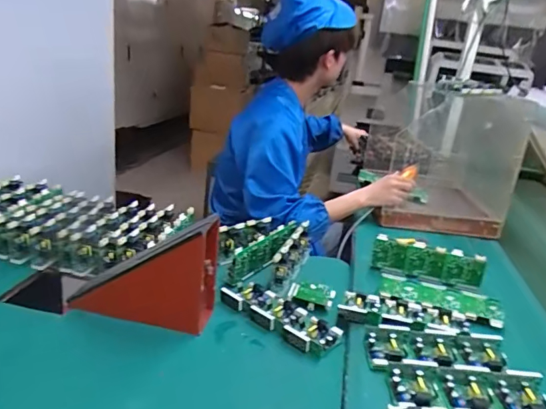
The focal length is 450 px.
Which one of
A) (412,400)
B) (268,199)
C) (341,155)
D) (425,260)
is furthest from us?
(341,155)

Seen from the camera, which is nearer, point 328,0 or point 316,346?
point 316,346

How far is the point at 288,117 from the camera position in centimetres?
105.2

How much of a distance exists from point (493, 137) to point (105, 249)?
3.062 feet

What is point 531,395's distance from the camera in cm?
57.1

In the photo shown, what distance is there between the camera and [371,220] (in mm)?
1071

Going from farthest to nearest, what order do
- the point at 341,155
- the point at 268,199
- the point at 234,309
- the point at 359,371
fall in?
1. the point at 341,155
2. the point at 268,199
3. the point at 234,309
4. the point at 359,371

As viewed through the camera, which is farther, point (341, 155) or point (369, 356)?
point (341, 155)

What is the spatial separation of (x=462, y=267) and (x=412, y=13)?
5.555 ft

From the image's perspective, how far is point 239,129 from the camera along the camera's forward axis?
1.13 m

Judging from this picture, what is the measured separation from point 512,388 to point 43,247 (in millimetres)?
784

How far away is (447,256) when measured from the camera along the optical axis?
823 millimetres

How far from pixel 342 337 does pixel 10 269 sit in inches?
23.56

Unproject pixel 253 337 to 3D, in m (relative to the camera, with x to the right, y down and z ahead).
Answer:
(-0.030, 0.205, 0.681)

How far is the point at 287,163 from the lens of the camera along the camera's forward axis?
1.13 m

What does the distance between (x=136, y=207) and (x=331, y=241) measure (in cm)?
72.3

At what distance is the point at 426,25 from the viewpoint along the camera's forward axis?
5.738 feet

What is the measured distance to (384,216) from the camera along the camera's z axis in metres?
1.06

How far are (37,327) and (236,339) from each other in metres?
0.31

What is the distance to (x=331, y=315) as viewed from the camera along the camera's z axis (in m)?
0.74

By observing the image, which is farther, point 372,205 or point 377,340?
point 372,205

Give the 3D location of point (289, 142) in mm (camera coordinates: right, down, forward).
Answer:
(38, -148, 1065)

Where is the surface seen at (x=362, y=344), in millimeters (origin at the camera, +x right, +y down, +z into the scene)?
(132, 207, 658)
